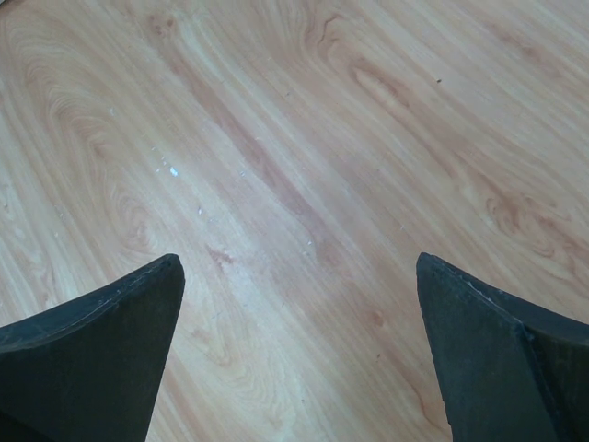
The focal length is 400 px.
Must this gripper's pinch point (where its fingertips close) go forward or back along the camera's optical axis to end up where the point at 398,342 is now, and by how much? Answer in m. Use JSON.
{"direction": "forward", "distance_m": 0.085}

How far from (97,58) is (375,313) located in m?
0.30

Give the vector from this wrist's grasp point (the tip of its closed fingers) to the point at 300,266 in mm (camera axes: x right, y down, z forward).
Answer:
(8, 12, 107)

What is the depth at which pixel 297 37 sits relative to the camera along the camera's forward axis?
28.6 centimetres

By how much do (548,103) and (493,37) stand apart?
56 millimetres

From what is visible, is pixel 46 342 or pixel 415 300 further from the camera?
pixel 415 300

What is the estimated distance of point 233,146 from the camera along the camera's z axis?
28.3cm

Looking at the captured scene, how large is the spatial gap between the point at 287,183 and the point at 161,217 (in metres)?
0.10

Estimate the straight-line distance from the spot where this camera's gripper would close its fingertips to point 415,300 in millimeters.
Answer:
120

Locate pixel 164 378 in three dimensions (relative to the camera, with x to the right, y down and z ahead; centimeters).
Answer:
(-8.7, 10.5, 26.6)

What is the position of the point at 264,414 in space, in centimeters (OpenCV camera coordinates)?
(-1.8, 12.1, 24.6)

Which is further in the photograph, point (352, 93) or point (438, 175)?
point (352, 93)

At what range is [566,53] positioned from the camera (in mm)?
239

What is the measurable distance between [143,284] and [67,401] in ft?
0.13

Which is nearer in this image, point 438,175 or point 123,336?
point 123,336

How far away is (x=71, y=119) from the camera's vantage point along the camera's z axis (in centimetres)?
32.3

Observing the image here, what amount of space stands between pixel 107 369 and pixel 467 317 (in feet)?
0.30

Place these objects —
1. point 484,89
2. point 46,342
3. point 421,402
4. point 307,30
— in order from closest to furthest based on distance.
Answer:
point 46,342 → point 421,402 → point 484,89 → point 307,30

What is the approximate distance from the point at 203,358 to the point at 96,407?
0.18 metres

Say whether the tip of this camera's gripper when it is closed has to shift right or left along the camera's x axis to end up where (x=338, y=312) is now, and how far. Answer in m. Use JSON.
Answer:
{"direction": "right", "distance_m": 0.031}

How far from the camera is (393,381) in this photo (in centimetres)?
23.2

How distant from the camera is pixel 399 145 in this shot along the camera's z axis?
25.5cm

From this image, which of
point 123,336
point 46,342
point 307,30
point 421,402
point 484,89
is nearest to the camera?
point 46,342

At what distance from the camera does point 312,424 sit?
23.8 centimetres

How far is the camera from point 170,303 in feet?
0.46

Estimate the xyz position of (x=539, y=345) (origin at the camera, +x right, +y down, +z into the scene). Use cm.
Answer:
(4.6, 2.3, 7.2)

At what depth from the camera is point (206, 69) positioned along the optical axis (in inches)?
11.80
